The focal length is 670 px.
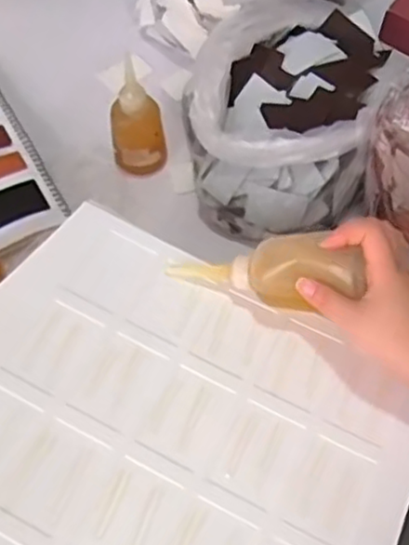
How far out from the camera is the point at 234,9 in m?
0.783

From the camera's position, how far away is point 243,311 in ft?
1.894

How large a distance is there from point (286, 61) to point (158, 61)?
23.1 centimetres

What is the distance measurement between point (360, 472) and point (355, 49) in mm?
515

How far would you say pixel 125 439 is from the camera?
1.670 ft

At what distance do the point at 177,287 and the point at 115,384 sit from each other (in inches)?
3.94

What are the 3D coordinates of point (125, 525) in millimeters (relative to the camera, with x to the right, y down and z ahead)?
(-53, 172, 477)

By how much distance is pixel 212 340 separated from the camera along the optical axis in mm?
559

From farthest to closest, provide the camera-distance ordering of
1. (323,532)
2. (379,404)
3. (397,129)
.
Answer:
(397,129)
(379,404)
(323,532)

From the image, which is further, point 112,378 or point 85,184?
point 85,184

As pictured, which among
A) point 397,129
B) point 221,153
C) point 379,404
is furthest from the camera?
point 221,153

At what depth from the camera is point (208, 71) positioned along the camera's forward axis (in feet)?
2.481

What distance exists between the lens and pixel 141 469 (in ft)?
1.633

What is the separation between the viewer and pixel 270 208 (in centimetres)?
74.2

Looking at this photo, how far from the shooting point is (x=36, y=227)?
749mm

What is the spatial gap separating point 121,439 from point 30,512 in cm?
7.6

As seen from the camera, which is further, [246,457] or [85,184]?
[85,184]

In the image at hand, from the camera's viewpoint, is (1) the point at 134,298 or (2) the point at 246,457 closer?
(2) the point at 246,457

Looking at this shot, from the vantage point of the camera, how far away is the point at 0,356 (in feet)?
1.763

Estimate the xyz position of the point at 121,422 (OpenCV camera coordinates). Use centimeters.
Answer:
(-6.1, 11.1, 51.6)

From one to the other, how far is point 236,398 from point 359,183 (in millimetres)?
347

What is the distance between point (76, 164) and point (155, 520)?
47.8 centimetres

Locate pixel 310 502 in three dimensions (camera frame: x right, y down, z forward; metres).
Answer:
(0.077, 0.165, 0.490)
